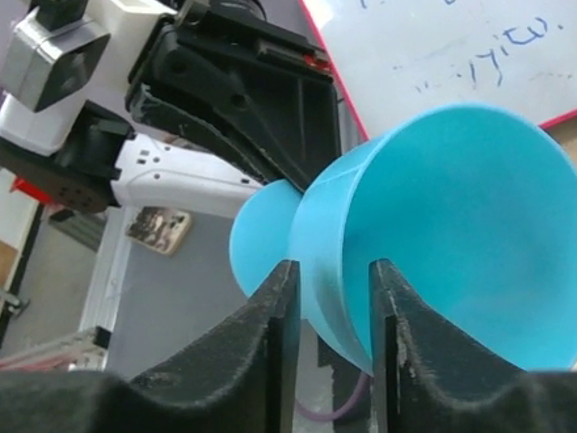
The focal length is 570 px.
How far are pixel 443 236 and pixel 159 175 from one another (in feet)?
1.355

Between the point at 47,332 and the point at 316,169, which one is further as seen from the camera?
the point at 47,332

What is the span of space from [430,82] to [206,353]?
591mm

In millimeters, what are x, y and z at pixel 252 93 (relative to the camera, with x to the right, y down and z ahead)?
(-18, -64, 301)

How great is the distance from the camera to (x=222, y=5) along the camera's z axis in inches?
11.57

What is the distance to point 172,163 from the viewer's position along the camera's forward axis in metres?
0.578

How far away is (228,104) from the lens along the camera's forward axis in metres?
0.293

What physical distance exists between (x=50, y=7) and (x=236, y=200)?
1.083ft

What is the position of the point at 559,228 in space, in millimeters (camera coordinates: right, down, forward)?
(93, 4, 187)

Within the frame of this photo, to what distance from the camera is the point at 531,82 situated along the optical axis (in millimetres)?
584

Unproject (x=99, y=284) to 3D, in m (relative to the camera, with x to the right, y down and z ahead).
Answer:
(-0.318, 0.114, 0.997)

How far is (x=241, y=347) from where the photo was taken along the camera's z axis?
0.088 metres

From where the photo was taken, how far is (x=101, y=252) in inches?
41.01

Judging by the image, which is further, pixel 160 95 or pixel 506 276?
pixel 160 95

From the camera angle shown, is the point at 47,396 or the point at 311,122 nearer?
the point at 47,396

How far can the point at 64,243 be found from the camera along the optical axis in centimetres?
293.8

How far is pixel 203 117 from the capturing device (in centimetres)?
30.3

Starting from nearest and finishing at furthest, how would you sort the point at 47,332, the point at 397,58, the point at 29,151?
the point at 29,151 → the point at 397,58 → the point at 47,332

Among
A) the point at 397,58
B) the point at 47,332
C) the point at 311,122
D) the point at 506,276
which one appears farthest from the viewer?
the point at 47,332

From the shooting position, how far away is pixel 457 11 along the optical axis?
594 mm

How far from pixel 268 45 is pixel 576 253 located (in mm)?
191

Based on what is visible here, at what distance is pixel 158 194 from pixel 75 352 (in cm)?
43.3

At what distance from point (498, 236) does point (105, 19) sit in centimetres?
20.9
